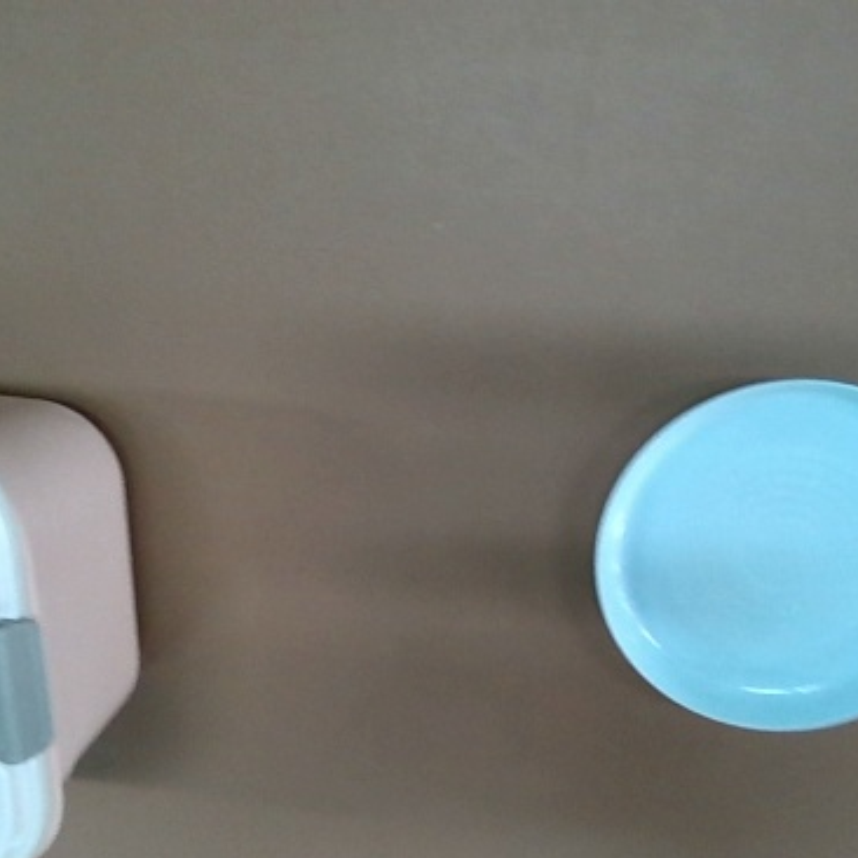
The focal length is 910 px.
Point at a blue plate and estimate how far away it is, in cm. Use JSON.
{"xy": [791, 554], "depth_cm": 45.8}
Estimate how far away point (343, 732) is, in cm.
55.0
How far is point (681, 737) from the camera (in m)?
0.511
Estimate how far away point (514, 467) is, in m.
0.472
